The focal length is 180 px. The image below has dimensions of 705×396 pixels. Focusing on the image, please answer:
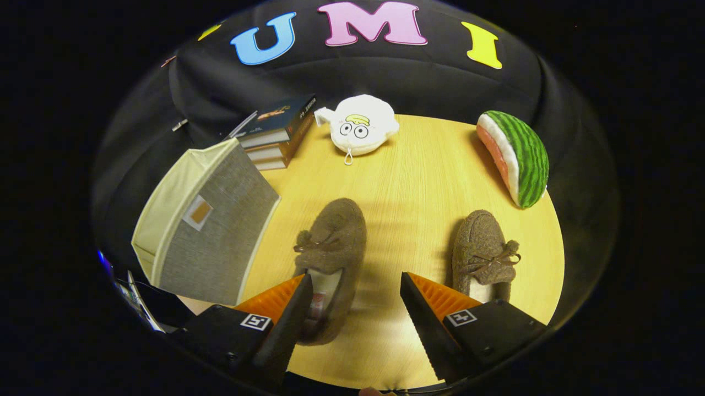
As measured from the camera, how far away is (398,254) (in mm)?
254

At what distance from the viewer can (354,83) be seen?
554 millimetres

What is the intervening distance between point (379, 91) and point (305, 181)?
0.532 m

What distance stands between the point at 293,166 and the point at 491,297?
0.496m

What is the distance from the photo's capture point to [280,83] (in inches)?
21.54

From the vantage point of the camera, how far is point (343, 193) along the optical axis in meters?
0.344

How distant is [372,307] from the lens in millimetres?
208

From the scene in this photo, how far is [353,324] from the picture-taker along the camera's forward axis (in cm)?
19.3

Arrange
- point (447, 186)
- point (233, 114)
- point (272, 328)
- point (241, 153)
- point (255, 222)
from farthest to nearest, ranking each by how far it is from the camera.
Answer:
point (233, 114) → point (447, 186) → point (255, 222) → point (241, 153) → point (272, 328)

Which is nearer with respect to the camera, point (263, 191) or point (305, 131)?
point (263, 191)

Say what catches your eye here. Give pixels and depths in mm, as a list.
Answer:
- box (214, 225): 189 mm

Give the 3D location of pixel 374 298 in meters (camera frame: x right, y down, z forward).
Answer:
(0.023, 0.147, 0.216)

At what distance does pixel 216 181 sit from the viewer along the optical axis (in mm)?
185

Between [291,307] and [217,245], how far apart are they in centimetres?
19.0

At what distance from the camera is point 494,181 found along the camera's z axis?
0.317 m

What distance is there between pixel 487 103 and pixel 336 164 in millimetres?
741

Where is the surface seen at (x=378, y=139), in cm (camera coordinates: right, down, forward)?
(4.6, -16.5, 37.0)

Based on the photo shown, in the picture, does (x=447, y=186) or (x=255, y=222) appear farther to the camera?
(x=447, y=186)
